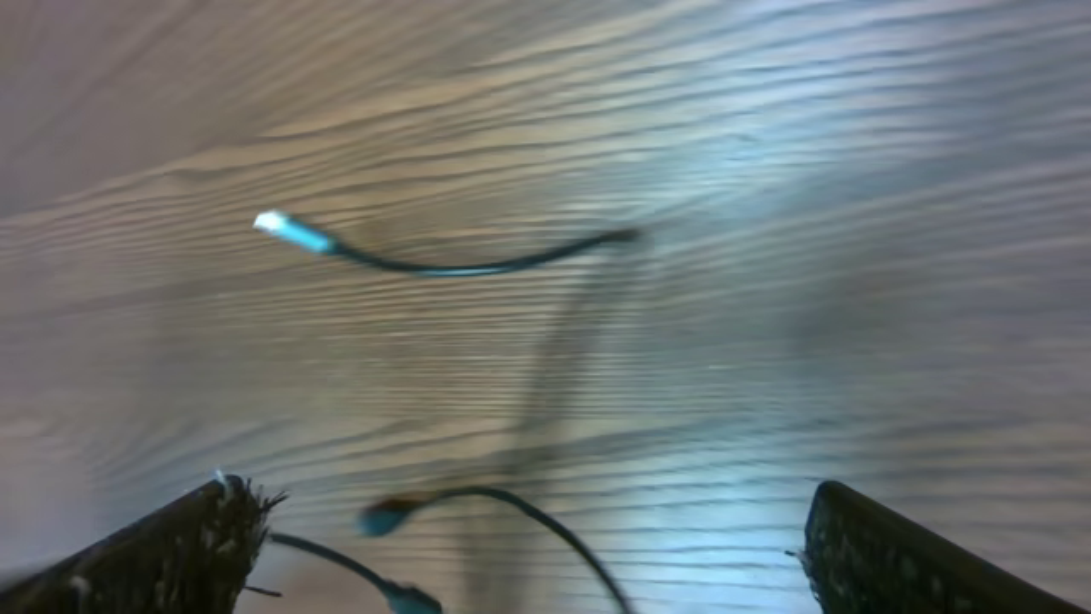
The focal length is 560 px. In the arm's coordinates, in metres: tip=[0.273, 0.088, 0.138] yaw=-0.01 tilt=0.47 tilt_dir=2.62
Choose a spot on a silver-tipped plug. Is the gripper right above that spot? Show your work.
Silver-tipped plug: pixel (275, 222)
Going straight down, the gripper lands at: (688, 324)
Gap right in the image ≈ -0.227 m
Gap up in the image ≈ 0.035 m
Image right, in the arm's axes = (cos(yaw), sin(yaw)) = (cos(-0.01), sin(-0.01)) = (1.000, -0.010)
Image up, in the arm's axes = (-sin(yaw), cos(yaw)) = (0.010, 1.000)
Move = gap right · image right + gap up · image up = -0.227 · (1.000, -0.010) + 0.035 · (0.010, 1.000) = (-0.227, 0.037) m
New position = tip + move = (0.273, 0.088) + (-0.227, 0.037) = (0.046, 0.125) m
Length of the move = √((-0.227)² + 0.037²) = 0.230 m
Lined up (within 0.02 m)? 0.230 ≥ 0.02, so no
